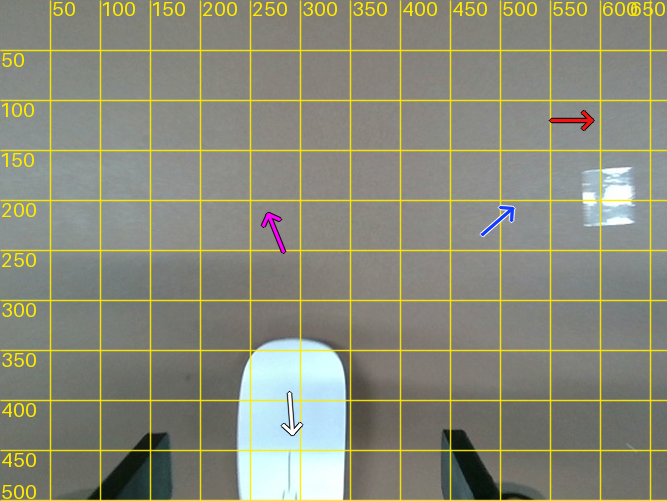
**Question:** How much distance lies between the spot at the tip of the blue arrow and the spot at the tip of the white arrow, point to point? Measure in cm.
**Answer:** Approximately 16.6cm

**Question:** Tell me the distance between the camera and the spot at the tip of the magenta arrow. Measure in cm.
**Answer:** Approximately 25.2cm

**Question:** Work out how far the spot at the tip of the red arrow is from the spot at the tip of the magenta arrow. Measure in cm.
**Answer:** Approximately 17.6cm

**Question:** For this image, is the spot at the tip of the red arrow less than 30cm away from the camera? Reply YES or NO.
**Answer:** YES

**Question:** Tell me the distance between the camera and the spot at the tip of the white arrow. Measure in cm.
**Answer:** Approximately 23.9cm

